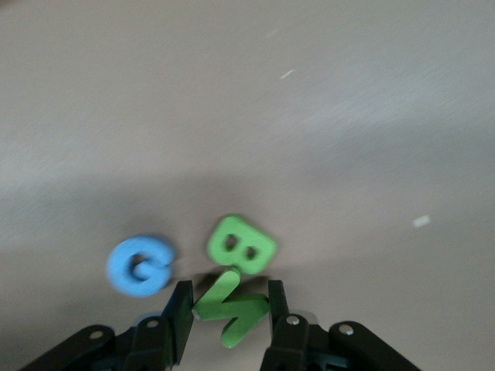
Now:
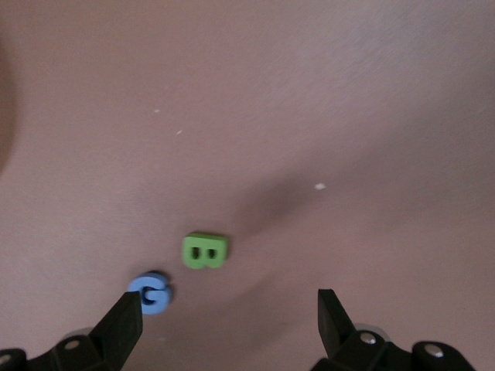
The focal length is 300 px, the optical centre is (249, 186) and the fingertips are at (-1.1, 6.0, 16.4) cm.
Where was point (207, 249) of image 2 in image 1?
[248, 246]
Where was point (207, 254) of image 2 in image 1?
[244, 252]
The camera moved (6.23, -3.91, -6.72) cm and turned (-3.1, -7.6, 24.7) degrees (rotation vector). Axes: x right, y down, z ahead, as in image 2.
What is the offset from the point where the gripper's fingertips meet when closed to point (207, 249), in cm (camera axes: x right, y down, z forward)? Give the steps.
Match in image 1: (248, 246)
Lens distortion: small
With the camera's turn undone = (248, 246) rotated by (3.1, 7.6, -24.7) degrees = (309, 217)
Shift in x = 309 - 207 = 102 px
Pixels from centre = 309 - 249 = 60 px
Depth = (focal length * move right - pixels from centre * move ahead) / shift = (300 * 6.23 - 60 * (-6.72)) / 102 = (1869 - (-403.2)) / 102 = 2272.2 / 102 = 22.3 cm
Right of the camera = (x - centre x) * depth / focal length = (207 - 249) * 22.3 / 300 = -3.1 cm
Down from the camera = (y - centre y) * depth / focal length = (249 - 186) * 22.3 / 300 = 4.7 cm
Offset = (right, down, depth) - fingertips = (-3.1, 4.7, 22.3) - (-1.1, 6.0, 16.4) = (-2.0, -1.3, 5.9) cm
Would closing now pinch that exact spot? no
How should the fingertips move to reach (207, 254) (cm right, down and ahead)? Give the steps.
Match in image 1: (244, 252)
Lens distortion: small
With the camera's turn undone = (244, 252) rotated by (3.1, 7.6, -24.7) degrees = (307, 224)
Shift in x = 307 - 207 = 100 px
Pixels from centre = 307 - 249 = 58 px
Depth = (focal length * move right - pixels from centre * move ahead) / shift = (300 * 6.23 - 58 * (-6.72)) / 100 = (1869 - (-389.76)) / 100 = 2258.76 / 100 = 22.6 cm
Right of the camera = (x - centre x) * depth / focal length = (207 - 249) * 22.6 / 300 = -3.2 cm
Down from the camera = (y - centre y) * depth / focal length = (254 - 186) * 22.6 / 300 = 5.1 cm
Offset = (right, down, depth) - fingertips = (-3.2, 5.1, 22.6) - (-1.1, 6.0, 16.4) = (-2.1, -0.9, 6.2) cm
Would closing now pinch that exact spot? no
